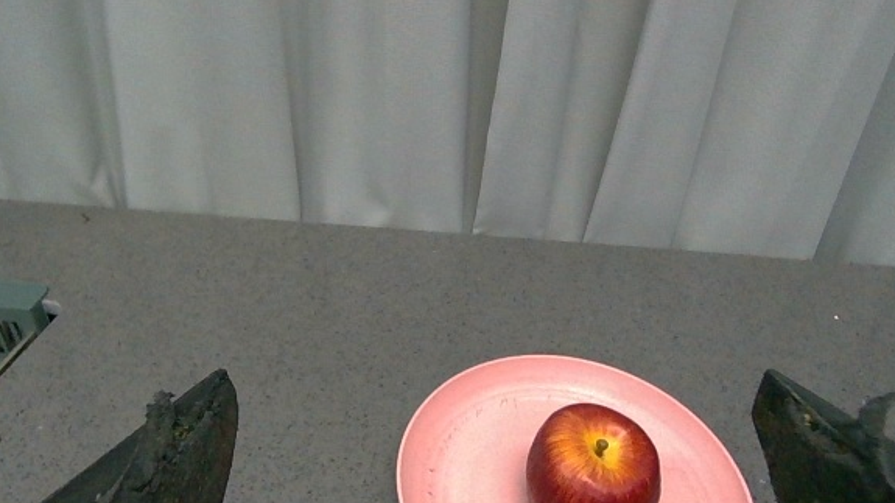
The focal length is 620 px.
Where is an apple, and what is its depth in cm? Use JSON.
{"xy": [593, 466], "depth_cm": 34.7}
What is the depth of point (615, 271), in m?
0.658
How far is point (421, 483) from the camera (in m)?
0.402
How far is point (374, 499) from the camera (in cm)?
40.8
